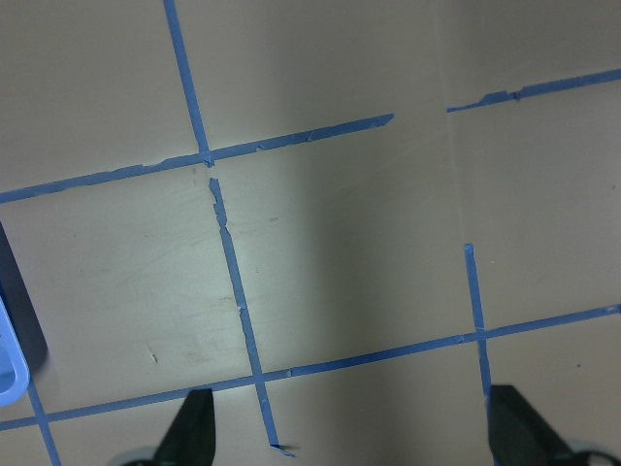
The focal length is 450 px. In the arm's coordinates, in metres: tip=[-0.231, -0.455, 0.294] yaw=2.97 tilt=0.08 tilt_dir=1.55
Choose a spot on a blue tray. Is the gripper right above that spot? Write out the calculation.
Blue tray: at (14, 368)
Going straight down, the gripper lands at: (321, 237)
Gap right in the image: about -0.310 m
Gap up in the image: about -0.123 m
Image right, in the arm's axes = (cos(yaw), sin(yaw)) = (cos(2.97), sin(2.97)) = (-0.985, 0.171)
Image up, in the arm's axes = (-sin(yaw), cos(yaw)) = (-0.171, -0.985)
Move = gap right * image right + gap up * image up = -0.310 * (-0.985, 0.171) + (-0.123) * (-0.171, -0.985) = (0.326, 0.068) m
New position = tip + move = (-0.231, -0.455) + (0.326, 0.068) = (0.095, -0.387) m
Length of the move = sqrt(0.326^2 + 0.068^2) = 0.333 m
Lined up (within 0.02 m)? 0.333 >= 0.02, so no
